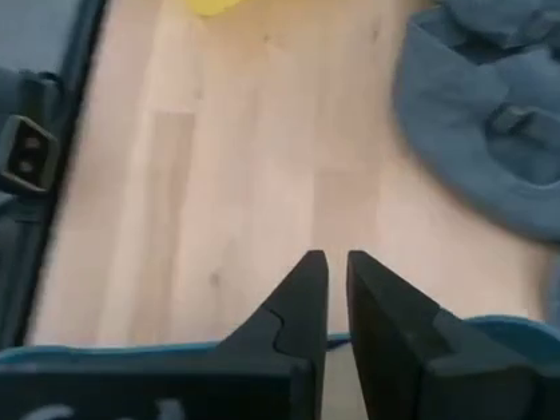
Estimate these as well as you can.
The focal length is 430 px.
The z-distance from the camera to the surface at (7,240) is 31.5 centimetres.
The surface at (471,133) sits 28.6 centimetres from the camera.
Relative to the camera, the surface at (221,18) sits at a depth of 36.7 centimetres.
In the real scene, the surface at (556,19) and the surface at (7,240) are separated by 43.3 centimetres, point to point.
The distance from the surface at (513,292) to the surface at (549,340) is 12.3 centimetres.
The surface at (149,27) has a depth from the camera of 37.1 centimetres.
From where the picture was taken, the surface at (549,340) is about 16.6 centimetres away.
